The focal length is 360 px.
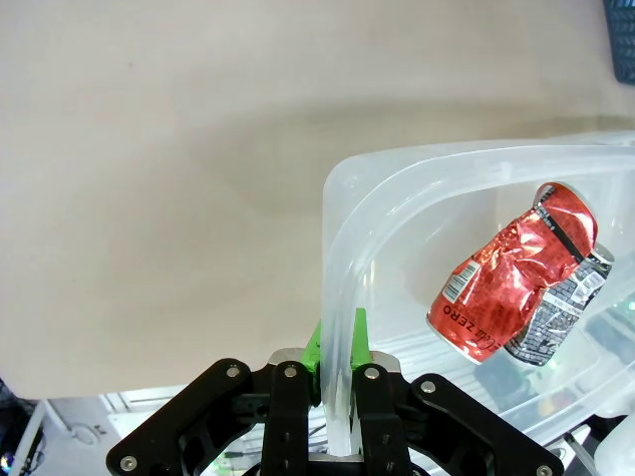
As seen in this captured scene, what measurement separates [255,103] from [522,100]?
281mm

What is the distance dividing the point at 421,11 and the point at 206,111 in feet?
0.71

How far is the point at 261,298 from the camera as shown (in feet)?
1.18

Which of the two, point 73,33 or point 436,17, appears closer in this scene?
point 73,33

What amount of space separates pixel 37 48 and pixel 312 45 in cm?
25.7

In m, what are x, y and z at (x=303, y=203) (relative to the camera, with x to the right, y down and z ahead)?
(-0.013, -0.031, 0.333)

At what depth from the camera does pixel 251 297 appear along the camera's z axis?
358 mm

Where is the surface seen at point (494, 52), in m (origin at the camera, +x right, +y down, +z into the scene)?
(0.181, -0.191, 0.309)

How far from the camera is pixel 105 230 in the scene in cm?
30.4

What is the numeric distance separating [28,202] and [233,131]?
0.721 feet

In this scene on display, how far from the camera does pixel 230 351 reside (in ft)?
1.24

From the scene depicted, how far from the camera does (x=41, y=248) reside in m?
0.29

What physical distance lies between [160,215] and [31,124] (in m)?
0.16

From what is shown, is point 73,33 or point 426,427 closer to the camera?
point 426,427

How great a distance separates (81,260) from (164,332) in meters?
0.12

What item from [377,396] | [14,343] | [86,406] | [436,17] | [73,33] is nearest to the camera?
[377,396]

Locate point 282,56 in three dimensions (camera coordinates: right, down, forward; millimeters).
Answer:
(-30, -154, 281)

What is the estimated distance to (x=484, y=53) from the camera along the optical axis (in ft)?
1.01

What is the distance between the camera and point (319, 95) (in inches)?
11.79

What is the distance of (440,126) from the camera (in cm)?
32.9

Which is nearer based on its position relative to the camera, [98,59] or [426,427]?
[426,427]

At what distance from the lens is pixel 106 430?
1.46m

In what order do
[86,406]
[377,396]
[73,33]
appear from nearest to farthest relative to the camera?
[377,396]
[73,33]
[86,406]
